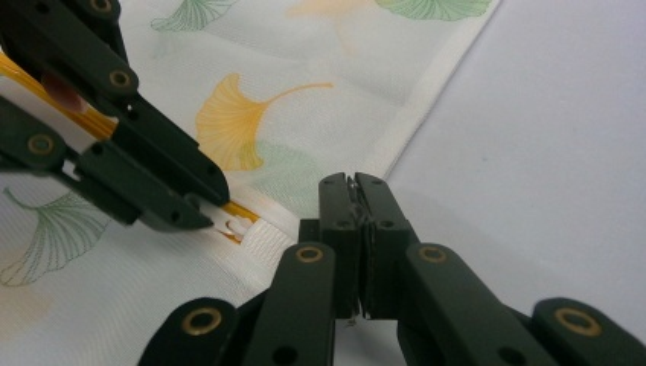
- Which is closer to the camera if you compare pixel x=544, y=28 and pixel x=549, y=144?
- pixel x=549, y=144
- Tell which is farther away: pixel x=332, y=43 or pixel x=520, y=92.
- pixel x=332, y=43
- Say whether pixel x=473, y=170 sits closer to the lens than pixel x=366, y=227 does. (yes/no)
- no
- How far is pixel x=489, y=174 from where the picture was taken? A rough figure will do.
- 0.12 m
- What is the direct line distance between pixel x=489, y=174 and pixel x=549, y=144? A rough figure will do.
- 0.03 m
